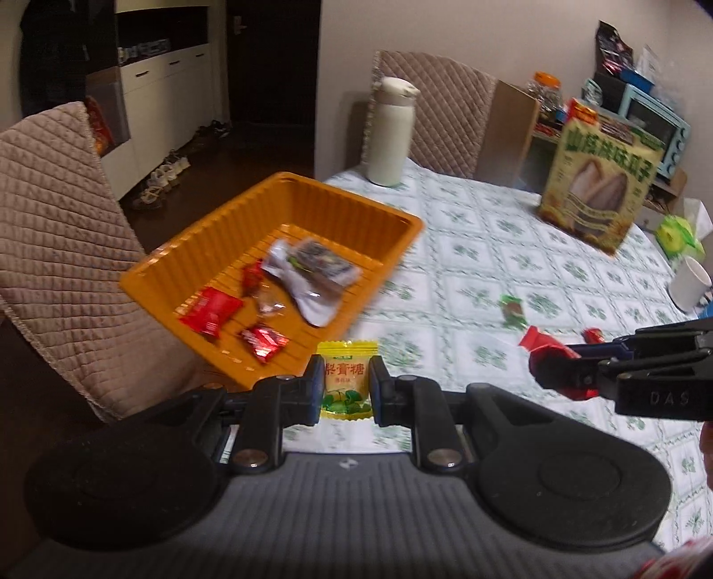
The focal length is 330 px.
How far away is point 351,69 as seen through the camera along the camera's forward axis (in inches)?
45.17

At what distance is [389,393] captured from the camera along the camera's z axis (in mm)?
104

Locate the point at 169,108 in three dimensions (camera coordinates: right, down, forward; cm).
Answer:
(-128.8, -124.8, 190.8)

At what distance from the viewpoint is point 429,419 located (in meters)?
0.076

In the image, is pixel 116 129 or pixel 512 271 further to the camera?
pixel 116 129

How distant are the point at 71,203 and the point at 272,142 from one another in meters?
2.266

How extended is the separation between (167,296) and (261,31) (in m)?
2.925

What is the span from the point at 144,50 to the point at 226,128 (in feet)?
3.842

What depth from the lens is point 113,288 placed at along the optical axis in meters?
0.683

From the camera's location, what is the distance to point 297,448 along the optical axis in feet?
0.799

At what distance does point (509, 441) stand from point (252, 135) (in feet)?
10.010

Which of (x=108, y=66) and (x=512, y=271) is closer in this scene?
(x=512, y=271)

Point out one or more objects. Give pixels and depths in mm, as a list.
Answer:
- patterned bench (511, 248): 462 mm
- orange tray (232, 215): 371 mm
- yellow candy (346, 379): 143 mm

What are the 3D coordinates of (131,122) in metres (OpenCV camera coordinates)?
(-1.333, -0.979, 1.548)

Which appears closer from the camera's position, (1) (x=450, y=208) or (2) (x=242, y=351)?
(2) (x=242, y=351)

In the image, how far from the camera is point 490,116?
1.099 metres

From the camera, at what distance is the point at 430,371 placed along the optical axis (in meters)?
0.306

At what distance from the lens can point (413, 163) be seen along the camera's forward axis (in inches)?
26.35
